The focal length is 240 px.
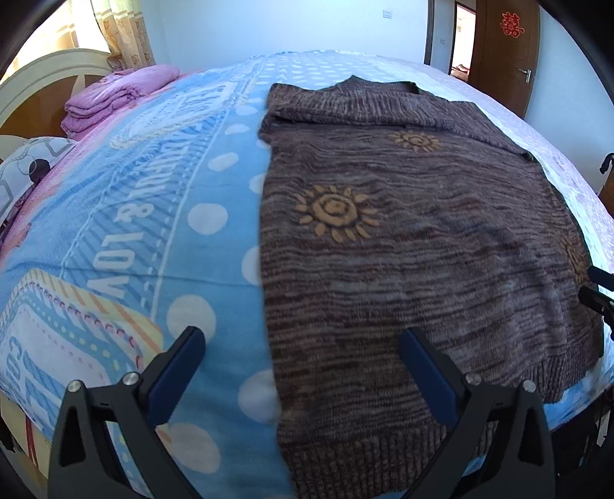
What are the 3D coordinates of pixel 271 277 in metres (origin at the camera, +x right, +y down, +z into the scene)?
(-0.015, 0.008, 0.123)

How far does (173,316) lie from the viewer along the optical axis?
11.5cm

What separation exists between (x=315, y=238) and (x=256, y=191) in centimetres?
6.3

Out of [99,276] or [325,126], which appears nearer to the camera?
[99,276]

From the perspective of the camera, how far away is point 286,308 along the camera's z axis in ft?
0.38

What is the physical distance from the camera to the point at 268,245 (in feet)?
0.44

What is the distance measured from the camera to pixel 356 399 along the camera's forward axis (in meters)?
0.09

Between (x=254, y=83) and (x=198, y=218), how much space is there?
435 mm

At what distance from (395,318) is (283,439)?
8.1 centimetres

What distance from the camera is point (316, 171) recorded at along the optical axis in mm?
172

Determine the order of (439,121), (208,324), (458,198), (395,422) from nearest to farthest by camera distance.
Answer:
(395,422)
(208,324)
(458,198)
(439,121)

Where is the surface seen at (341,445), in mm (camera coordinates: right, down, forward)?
(19, 84, 82)

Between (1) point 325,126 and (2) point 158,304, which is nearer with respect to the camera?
(2) point 158,304

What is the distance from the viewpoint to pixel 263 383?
3.88 inches

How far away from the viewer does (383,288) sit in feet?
0.39

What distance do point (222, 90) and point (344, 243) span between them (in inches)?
18.75

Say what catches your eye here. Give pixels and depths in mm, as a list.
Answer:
- brown knitted sweater (415,238): 132 mm
- blue patterned sheet (160,215): 159 mm

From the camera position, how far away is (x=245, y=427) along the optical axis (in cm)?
8.8
